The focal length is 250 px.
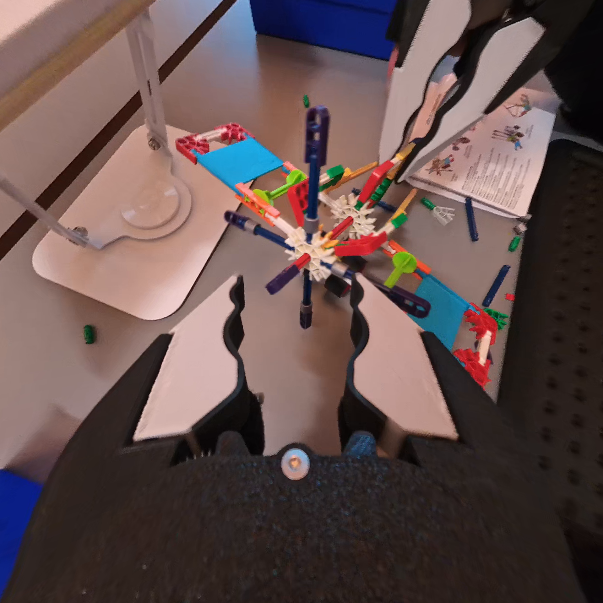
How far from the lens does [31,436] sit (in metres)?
0.212

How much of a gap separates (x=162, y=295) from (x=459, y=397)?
0.846 ft

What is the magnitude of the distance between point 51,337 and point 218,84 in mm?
371

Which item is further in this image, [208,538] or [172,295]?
[172,295]

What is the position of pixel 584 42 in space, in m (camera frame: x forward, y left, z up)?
(0.255, -0.285, 0.261)

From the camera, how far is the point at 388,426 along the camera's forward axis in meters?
0.064

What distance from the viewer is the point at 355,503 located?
0.046 m

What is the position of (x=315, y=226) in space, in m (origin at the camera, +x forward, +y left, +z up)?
(0.153, -0.008, 0.045)

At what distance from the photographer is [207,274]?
0.262 m

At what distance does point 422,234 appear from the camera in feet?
0.928

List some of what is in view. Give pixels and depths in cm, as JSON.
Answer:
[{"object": "instruction booklet", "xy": [483, 169], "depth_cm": 29.3}, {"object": "grey table", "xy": [293, 359], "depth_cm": 23.8}, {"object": "blue box", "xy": [319, 26], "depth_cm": 35.5}]

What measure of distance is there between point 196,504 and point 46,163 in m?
0.430

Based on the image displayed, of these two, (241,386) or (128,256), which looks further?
(128,256)

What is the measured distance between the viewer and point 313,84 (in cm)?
35.4

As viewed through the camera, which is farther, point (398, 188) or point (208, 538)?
point (398, 188)

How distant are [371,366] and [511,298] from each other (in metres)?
0.266

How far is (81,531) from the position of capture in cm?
4.5

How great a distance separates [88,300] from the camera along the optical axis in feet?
0.819
